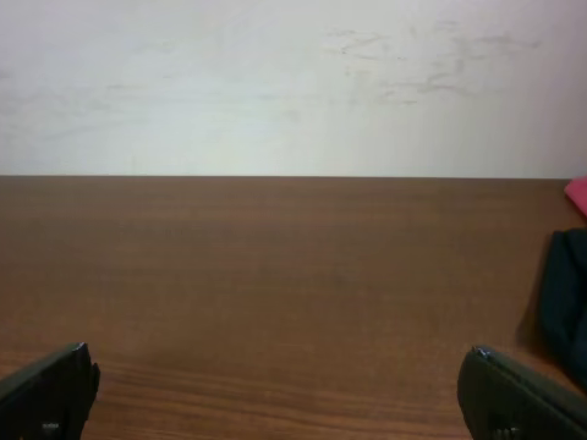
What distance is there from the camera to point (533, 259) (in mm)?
424

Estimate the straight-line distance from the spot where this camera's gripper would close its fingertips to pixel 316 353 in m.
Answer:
0.237

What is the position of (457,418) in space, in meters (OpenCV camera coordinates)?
(0.109, 0.132, 0.267)

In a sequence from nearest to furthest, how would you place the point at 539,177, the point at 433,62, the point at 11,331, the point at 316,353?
1. the point at 316,353
2. the point at 11,331
3. the point at 433,62
4. the point at 539,177

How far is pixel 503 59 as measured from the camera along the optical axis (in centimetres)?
53.4

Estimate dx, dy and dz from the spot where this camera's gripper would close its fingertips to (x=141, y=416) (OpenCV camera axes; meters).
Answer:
(-0.103, 0.103, 0.178)

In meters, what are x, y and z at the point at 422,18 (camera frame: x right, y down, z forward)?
(0.167, -0.261, 0.519)

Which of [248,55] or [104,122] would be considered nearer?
[248,55]

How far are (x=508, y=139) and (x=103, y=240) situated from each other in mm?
575

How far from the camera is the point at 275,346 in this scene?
12.86 inches

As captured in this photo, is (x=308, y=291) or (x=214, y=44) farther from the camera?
(x=214, y=44)

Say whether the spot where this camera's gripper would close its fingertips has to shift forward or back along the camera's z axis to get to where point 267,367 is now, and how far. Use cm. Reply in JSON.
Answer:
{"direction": "forward", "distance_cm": 21.4}

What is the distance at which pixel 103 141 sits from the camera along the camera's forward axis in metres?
0.641

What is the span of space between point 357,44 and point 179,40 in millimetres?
251

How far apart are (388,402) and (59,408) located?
0.247 meters

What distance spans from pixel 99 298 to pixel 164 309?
73 mm

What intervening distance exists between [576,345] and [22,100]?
77.0cm

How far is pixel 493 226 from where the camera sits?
1.596 feet

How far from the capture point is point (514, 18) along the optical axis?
51.0 cm

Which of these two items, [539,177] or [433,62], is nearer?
[433,62]

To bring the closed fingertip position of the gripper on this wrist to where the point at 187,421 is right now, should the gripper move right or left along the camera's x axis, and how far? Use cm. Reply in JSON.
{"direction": "left", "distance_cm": 6.9}

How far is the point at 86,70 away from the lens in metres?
0.586

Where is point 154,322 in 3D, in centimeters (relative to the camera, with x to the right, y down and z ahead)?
(-12.7, 9.3, 35.6)

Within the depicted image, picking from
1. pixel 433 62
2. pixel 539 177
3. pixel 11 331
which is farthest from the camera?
pixel 539 177

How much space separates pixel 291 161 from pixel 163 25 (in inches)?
10.62

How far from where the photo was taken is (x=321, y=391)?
0.288 metres

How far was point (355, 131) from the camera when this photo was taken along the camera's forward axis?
599mm
